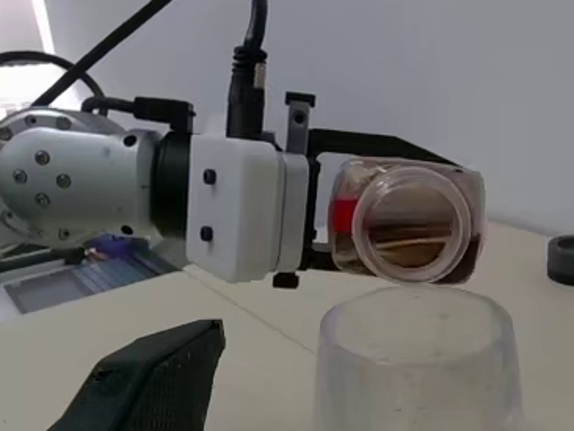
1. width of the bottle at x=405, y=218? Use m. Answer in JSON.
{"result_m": 0.055}
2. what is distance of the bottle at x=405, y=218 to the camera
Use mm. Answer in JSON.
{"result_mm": 218}
